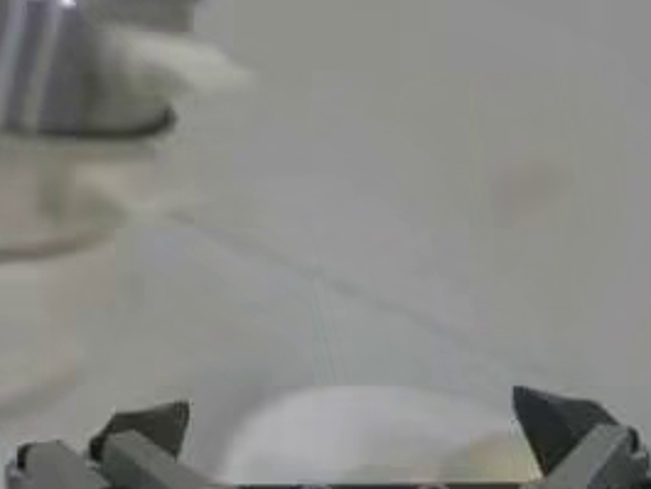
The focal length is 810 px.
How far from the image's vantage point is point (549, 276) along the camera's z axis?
2.238 feet

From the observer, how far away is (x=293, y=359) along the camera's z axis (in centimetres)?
60.4

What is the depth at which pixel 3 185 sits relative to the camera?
38.1 centimetres

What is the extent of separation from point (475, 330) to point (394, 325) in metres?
0.070

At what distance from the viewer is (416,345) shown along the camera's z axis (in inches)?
28.04

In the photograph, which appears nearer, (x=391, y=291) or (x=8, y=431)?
(x=8, y=431)

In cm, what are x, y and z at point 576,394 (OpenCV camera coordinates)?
(21.4, 12.8, 69.6)

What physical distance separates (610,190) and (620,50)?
11.2 centimetres

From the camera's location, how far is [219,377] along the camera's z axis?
520 mm

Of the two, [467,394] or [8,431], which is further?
[467,394]

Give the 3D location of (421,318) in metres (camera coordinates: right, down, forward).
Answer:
(0.083, 0.064, 0.707)

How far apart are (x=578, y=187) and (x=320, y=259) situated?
0.739 ft

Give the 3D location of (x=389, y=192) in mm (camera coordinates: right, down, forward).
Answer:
(54, -44, 693)

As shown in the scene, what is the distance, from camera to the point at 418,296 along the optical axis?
70.4cm

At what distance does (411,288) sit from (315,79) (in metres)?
0.197

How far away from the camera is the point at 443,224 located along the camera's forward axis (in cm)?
69.0

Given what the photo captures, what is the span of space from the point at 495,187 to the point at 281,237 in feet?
0.620

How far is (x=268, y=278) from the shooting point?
0.706m

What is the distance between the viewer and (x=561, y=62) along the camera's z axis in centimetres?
64.8

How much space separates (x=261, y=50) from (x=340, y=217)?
15.9 centimetres
